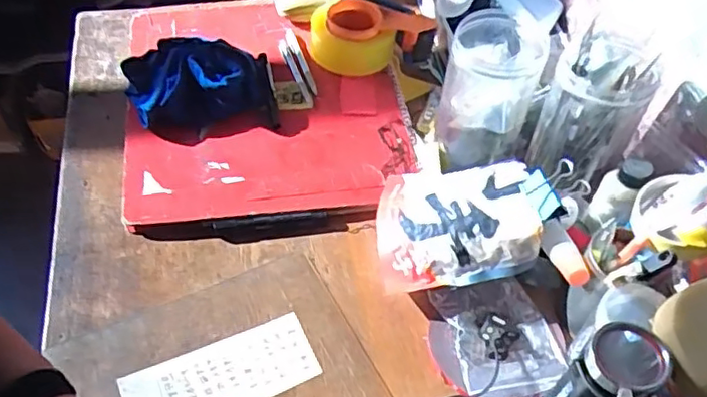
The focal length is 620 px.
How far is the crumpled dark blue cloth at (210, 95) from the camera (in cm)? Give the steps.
Edge pixels: (125, 92), (274, 93)
True span ≈ 20.3 cm
Span in pixels = √((274 - 125)² + (93 - 92)²) = 149 px
Depth = focal length × true span / span in pixels = 620 × 20.3 / 149 = 84.5 cm
